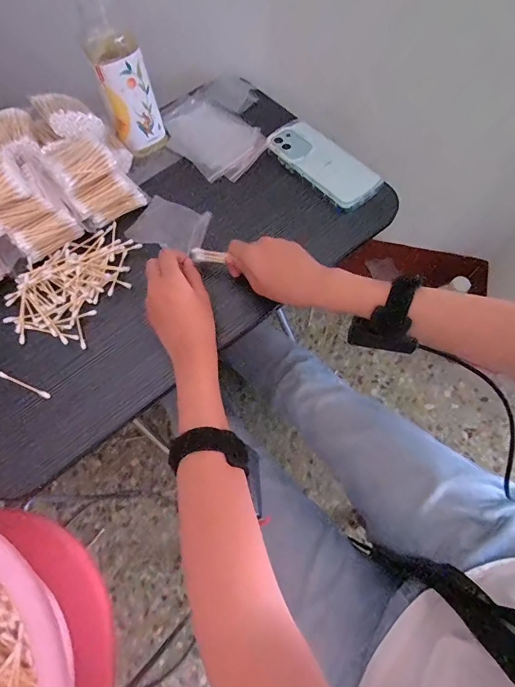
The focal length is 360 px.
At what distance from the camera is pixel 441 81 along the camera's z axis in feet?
1.51

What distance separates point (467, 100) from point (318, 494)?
28.73 inches

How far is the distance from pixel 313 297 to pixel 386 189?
22.0 cm

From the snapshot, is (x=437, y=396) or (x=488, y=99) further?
(x=437, y=396)

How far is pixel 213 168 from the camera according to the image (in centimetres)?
50.4

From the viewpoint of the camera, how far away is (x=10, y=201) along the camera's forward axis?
15.19 inches

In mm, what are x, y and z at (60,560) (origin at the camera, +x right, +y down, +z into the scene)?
(-205, 225, 377)

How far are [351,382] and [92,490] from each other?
2.147ft

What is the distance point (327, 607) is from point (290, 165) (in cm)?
54.2

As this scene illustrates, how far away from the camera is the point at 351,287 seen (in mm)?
354

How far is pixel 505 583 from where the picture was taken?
13.02 inches

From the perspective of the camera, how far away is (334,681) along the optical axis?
0.35 m

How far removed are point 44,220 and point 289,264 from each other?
0.933 ft

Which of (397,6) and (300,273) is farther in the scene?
(397,6)

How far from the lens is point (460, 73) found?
431 mm

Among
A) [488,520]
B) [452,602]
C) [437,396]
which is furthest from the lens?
[437,396]

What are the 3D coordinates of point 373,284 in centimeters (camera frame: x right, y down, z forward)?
(11.2, -5.7, 34.7)

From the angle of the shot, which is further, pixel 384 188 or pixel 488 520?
pixel 384 188

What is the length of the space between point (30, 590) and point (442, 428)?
2.672 feet

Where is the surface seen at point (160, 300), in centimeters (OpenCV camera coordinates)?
(-9.6, -4.3, 36.2)

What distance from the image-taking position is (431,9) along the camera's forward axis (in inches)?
15.81

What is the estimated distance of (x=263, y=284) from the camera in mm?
380

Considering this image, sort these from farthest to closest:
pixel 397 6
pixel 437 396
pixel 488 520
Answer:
pixel 437 396 → pixel 397 6 → pixel 488 520
